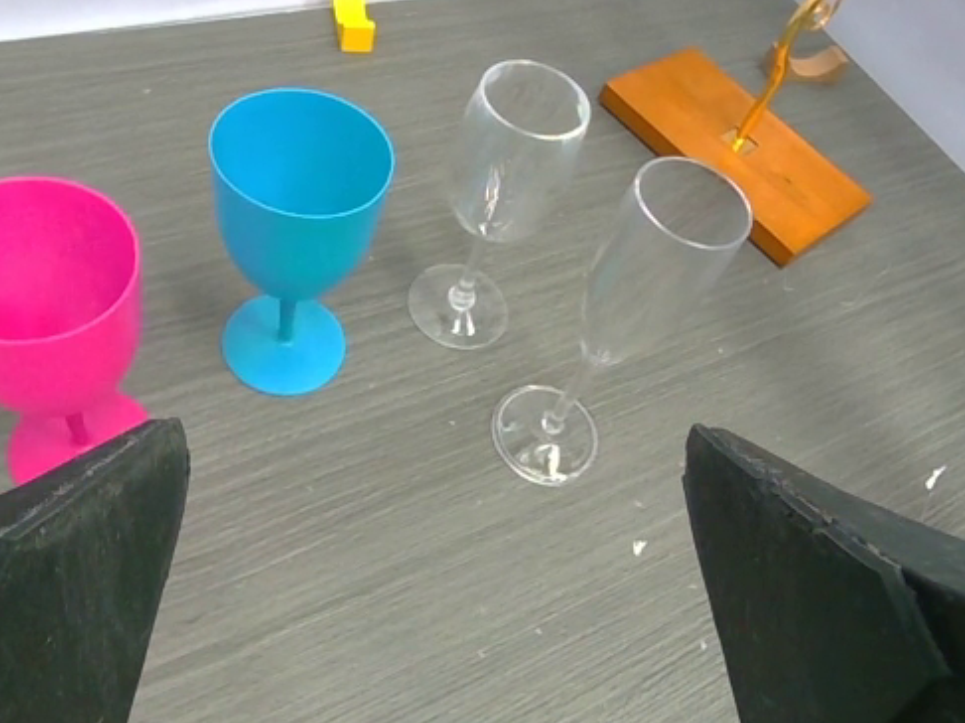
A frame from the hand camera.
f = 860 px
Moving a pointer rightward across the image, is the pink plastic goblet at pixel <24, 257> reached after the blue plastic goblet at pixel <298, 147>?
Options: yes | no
no
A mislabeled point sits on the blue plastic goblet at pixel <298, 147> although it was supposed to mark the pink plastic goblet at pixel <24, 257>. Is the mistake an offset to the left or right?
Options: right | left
right
